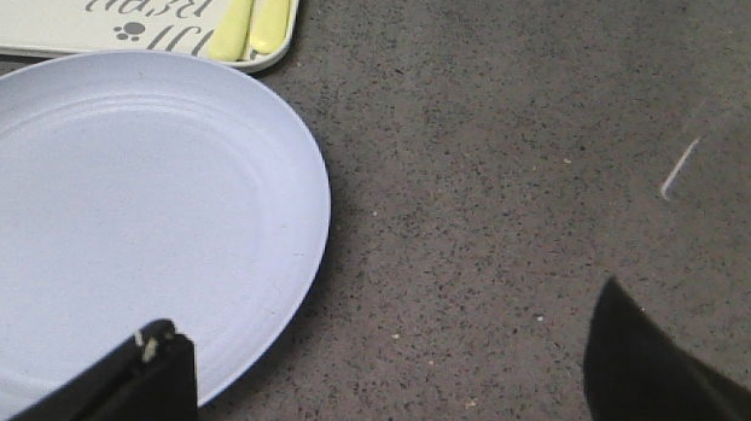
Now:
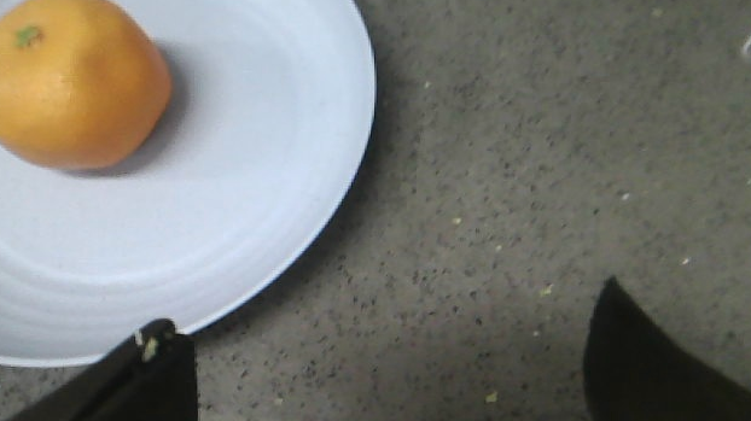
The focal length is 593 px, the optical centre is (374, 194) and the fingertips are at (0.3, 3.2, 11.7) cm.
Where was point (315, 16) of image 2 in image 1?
[282, 149]
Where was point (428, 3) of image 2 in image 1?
[378, 143]
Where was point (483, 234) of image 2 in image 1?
[418, 350]
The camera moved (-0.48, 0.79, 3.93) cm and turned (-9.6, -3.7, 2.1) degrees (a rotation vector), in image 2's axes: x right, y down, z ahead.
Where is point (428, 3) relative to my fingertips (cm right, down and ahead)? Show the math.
Same point in image 1: (378, 143)
Lens distortion: small
Without the rotation = (378, 143) rotated by (9.6, 3.7, -2.1) degrees = (413, 39)
Shift in y = 39 - 3 = 36 px
Pixels from centre = 39 - 194 = -155 px
Depth = (focal length × move down - pixels from centre × move ahead) / shift = (593 × 0.79 - (-155) × 3.93) / 36 = (468.47 - (-609.15)) / 36 = 1077.62 / 36 = 29.9 cm
Right of the camera = (x - centre x) × depth / focal length = (428 - 374) × 29.9 / 593 = 2.7 cm
Down from the camera = (y - centre y) × depth / focal length = (3 - 194) × 29.9 / 593 = -9.6 cm
Offset = (right, down, depth) - fingertips = (2.7, -9.6, 29.9) - (0.3, 3.2, 11.7) = (2.4, -12.8, 18.2) cm
Between the fingers? no
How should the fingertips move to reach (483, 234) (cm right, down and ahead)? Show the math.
Same point in image 1: (418, 350)
Lens distortion: small
Without the rotation = (418, 350) rotated by (9.6, 3.7, -2.1) degrees = (459, 246)
Shift in x = 459 - 483 = -24 px
Pixels from centre = 459 - 374 = 85 px
Depth = (focal length × move right - pixels from centre × move ahead) / shift = (593 × (-0.48) - 85 × 3.93) / (-24) = (-284.64 - 334.05) / (-24) = -618.69 / (-24) = 25.8 cm
Right of the camera = (x - centre x) × depth / focal length = (483 - 374) × 25.8 / 593 = 4.7 cm
Down from the camera = (y - centre y) × depth / focal length = (234 - 194) × 25.8 / 593 = 1.7 cm
Offset = (right, down, depth) - fingertips = (4.7, 1.7, 25.8) - (0.3, 3.2, 11.7) = (4.4, -1.5, 14.1) cm
Between the fingers? no
